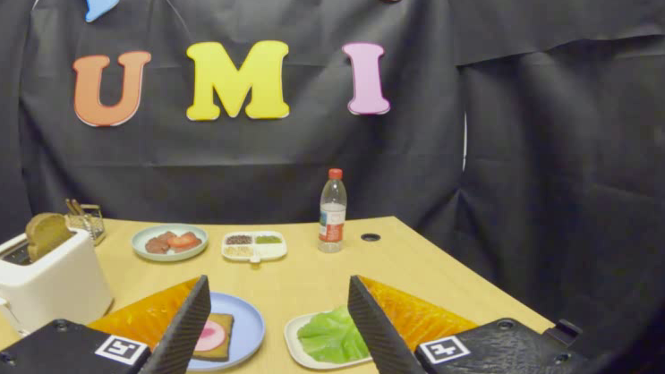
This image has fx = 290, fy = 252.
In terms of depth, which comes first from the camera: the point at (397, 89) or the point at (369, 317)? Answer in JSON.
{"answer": "point at (369, 317)"}
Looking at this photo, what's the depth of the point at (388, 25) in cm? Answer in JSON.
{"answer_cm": 95}
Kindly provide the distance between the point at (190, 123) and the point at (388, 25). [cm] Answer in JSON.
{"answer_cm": 87}
